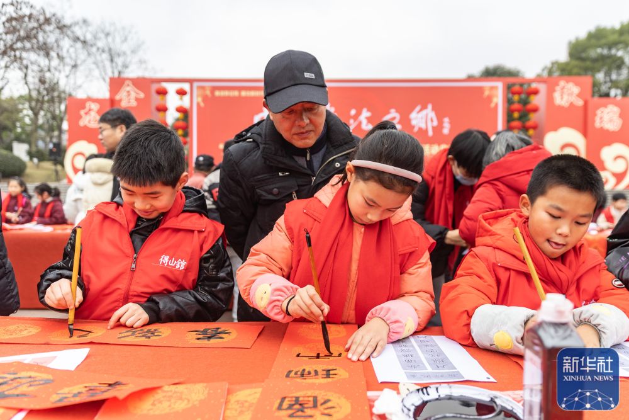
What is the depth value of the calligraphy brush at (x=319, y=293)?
134 cm

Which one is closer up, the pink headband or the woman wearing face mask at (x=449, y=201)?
The pink headband

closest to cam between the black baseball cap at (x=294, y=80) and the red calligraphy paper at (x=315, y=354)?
The red calligraphy paper

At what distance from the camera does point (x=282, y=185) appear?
182 cm

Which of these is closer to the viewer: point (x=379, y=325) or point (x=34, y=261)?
Point (x=379, y=325)

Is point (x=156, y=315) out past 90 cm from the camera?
Yes

